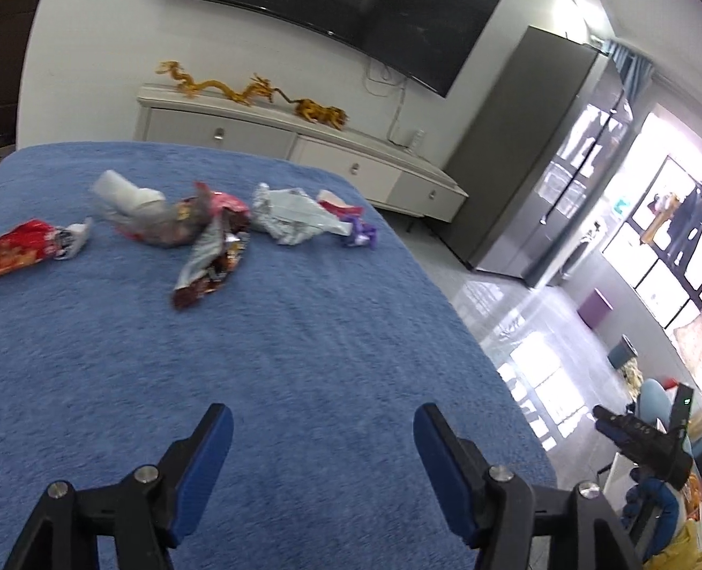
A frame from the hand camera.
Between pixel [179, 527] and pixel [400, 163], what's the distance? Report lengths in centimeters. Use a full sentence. In the real scene, pixel [179, 527] and pixel [400, 163] are separated by 172 centimeters, point to point.
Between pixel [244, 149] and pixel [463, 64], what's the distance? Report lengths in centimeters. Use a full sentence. In the real scene, pixel [244, 149] and pixel [463, 64] are separated by 134 centimeters, point to point.
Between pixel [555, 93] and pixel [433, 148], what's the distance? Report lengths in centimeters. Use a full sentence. In the real scene, pixel [555, 93] and pixel [433, 148] are separated by 92 centimeters, point to point.
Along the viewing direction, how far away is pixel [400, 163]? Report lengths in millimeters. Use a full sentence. Measured from the camera, pixel [400, 163] is 1602 millimeters away.
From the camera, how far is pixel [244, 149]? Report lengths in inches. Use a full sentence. Pixel [244, 149] sits 46 inches from the camera.
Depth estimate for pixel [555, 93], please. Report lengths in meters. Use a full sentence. The distance from the camera to pixel [555, 93] is 1.44 meters.
